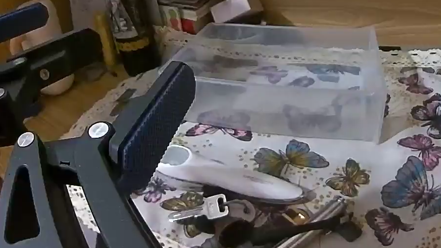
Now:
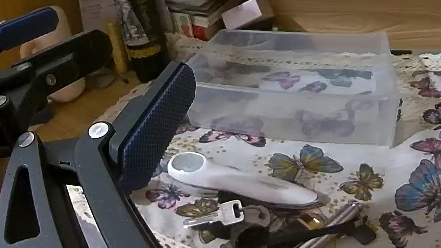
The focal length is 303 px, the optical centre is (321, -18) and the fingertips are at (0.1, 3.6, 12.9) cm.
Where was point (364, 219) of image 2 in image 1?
[350, 215]
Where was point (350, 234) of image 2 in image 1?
[335, 230]
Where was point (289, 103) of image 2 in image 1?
[277, 97]
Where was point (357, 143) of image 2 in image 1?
[344, 139]
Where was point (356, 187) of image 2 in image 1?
[342, 183]
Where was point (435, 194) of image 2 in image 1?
[422, 191]
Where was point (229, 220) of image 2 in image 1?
[214, 215]
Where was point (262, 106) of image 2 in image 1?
[250, 100]
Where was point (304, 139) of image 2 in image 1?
[291, 134]
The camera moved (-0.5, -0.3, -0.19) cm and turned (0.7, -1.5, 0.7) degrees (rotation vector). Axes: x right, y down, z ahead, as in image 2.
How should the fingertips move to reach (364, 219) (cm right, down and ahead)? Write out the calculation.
Match in image 1: (350, 215)
Lens distortion: too large to triangulate
Depth by eye ≈ 20.8 cm
Right of the camera ≈ 3.9 cm
Down from the camera ≈ 21.2 cm
Offset = (right, down, depth) − fingertips = (3.9, 21.2, 20.8) − (0.1, 3.6, 12.9) = (3.8, 17.6, 7.9) cm
Between the fingers? no
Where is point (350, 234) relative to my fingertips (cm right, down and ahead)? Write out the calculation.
Match in image 1: (335, 230)
Lens distortion: too large to triangulate
Depth by eye ≈ 19.2 cm
Right of the camera ≈ 2.4 cm
Down from the camera ≈ 21.6 cm
Offset = (right, down, depth) − fingertips = (2.4, 21.6, 19.2) − (0.1, 3.6, 12.9) = (2.3, 18.0, 6.3) cm
Between the fingers? no
